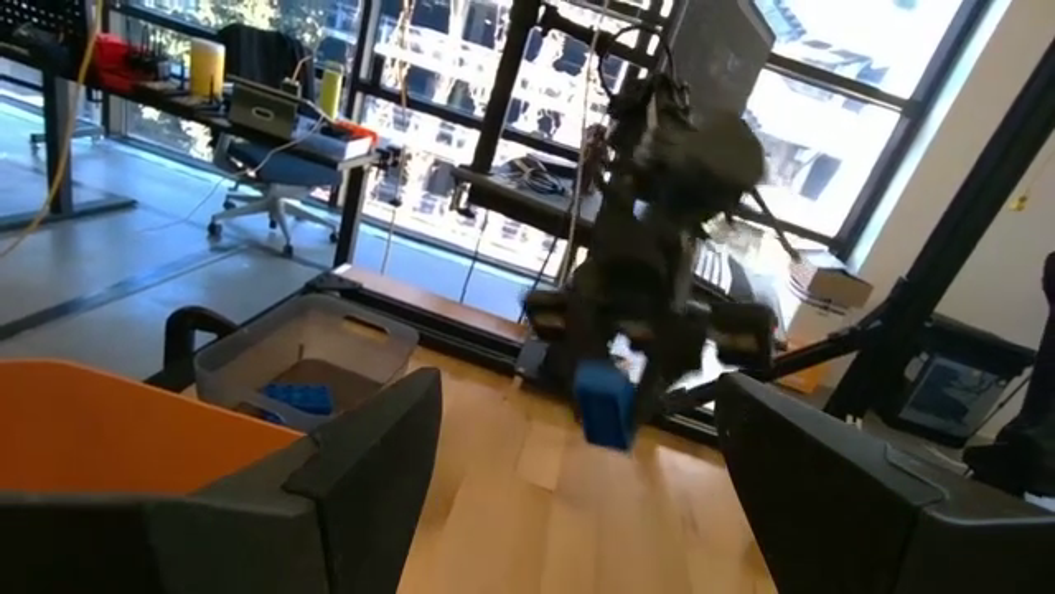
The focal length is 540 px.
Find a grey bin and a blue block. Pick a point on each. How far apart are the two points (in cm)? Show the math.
Grey bin: at (320, 340), depth: about 63.5 cm
Blue block: at (602, 385), depth: about 37.6 cm
Difference across the image: about 30.2 cm
Depth difference = 63.5 - 37.6 = 25.9 cm
Straight-line distance = sqrt(difference across the image^2 + depth difference^2) = sqrt(30.2^2 + 25.9^2) = 39.8 cm
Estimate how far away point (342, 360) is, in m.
0.64
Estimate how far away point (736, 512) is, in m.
0.62
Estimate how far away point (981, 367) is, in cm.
308.7
